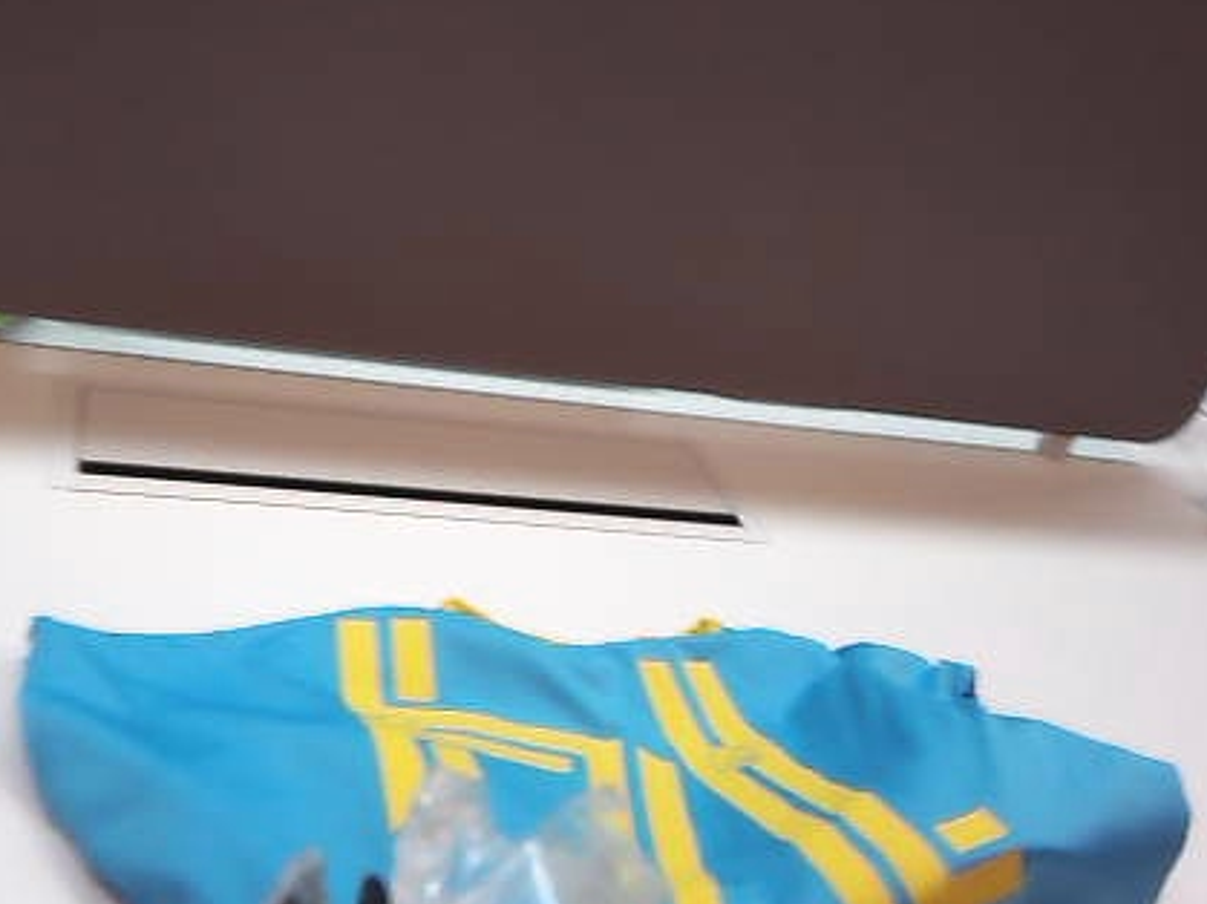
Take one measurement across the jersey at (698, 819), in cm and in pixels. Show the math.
Physical size ≈ 40.7 cm
Opposite edges: (43, 799), (1183, 834)
Size in pixels = √((1183 - 43)² + (834 - 799)²) = 1141 px
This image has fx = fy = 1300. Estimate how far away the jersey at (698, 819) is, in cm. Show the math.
Distance from the camera = focal length · physical size / size in pixels = 1300 · 40.7 / 1141 = 46.4 cm
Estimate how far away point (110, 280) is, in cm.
75.8
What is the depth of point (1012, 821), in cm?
45.1
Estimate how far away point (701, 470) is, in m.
0.82
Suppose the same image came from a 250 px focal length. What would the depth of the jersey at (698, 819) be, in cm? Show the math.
Distance from the camera = focal length · physical size / size in pixels = 250 · 40.7 / 1141 = 8.9 cm
